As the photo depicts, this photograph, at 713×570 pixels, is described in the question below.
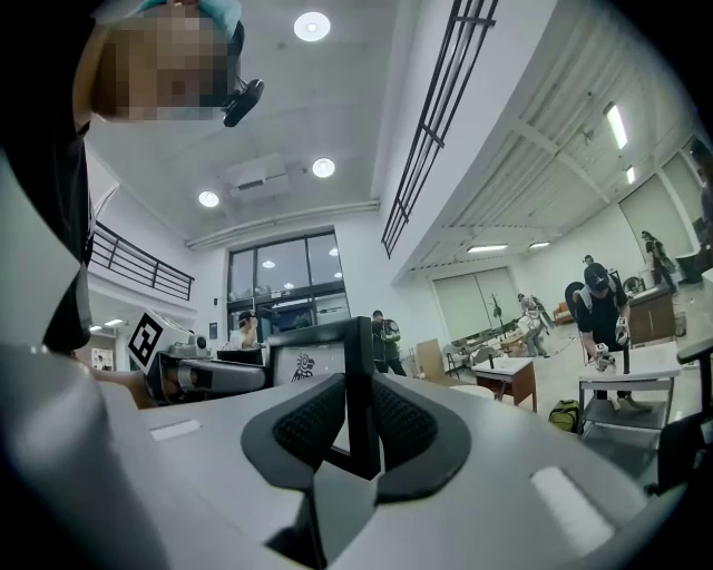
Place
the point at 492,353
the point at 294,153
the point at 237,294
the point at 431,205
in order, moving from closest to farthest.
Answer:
the point at 431,205 → the point at 492,353 → the point at 294,153 → the point at 237,294

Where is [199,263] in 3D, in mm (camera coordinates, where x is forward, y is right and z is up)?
(4450, -5263, 897)

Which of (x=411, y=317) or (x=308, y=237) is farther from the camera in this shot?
(x=308, y=237)

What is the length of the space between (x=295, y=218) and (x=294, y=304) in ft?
8.38

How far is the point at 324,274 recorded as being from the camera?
479.8 centimetres

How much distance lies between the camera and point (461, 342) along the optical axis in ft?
13.95

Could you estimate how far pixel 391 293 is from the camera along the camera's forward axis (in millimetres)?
4420

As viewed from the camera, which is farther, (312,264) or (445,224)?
(312,264)

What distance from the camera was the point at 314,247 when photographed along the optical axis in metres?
5.05

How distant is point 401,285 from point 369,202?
8.964 ft

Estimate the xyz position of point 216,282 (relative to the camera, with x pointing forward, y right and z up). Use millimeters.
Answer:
(4319, -4283, 234)

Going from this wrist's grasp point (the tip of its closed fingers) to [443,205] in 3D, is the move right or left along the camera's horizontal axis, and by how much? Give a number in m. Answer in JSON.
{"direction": "right", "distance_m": 1.037}

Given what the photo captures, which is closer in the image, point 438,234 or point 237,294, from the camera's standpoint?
point 438,234

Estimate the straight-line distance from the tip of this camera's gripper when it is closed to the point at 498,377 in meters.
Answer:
2.10

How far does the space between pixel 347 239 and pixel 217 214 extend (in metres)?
4.38

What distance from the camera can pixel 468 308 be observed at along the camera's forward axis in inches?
181.43

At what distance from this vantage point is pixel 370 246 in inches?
187.69

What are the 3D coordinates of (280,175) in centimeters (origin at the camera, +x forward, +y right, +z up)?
(364.5, -195.4, 296.3)

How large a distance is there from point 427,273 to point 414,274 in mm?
398

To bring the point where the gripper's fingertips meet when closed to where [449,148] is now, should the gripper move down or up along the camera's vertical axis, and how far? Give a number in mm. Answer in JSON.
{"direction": "up", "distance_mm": 1523}

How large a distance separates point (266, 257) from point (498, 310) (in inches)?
288.11

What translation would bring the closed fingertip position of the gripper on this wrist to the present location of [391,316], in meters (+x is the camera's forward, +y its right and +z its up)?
(4.136, 0.926, -0.643)

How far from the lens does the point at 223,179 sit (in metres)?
3.52

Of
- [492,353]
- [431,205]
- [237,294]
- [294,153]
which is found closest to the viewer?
[431,205]

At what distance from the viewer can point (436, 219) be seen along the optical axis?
1962mm

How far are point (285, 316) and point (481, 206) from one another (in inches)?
201.20

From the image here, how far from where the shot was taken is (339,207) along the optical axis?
4.67 meters
